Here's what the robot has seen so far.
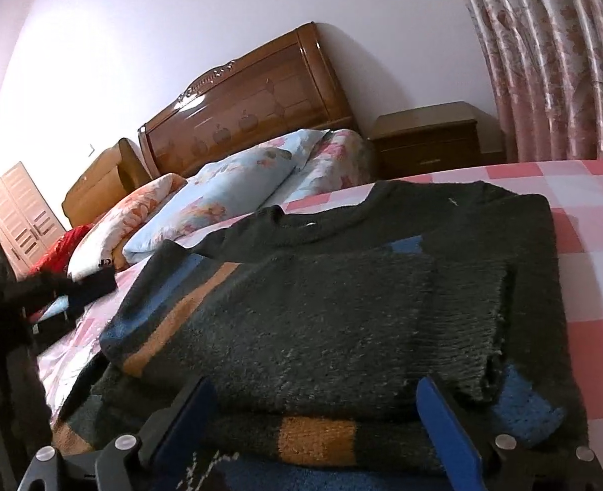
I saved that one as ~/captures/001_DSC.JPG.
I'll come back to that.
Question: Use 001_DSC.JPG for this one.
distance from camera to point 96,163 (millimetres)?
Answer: 2349

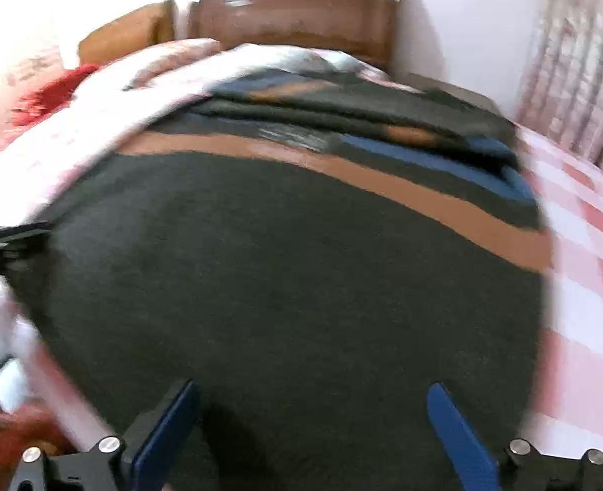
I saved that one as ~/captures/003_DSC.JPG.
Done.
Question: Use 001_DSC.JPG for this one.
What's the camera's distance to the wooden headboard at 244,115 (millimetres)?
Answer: 1652

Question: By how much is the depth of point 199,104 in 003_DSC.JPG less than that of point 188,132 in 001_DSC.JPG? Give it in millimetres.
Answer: 1507

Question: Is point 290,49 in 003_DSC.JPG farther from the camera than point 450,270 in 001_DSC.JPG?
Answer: yes

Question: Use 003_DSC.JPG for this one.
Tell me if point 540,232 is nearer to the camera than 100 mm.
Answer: no

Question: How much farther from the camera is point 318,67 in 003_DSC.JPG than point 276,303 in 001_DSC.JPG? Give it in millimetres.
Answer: 940

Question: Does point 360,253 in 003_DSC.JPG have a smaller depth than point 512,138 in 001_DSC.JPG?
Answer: yes

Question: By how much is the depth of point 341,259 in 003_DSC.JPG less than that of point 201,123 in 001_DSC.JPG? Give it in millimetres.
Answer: 1623

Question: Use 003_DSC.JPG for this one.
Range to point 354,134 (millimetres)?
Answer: 271

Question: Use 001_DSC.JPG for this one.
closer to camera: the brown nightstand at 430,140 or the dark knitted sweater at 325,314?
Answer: dark knitted sweater

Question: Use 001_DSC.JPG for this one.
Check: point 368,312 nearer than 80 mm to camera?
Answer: no

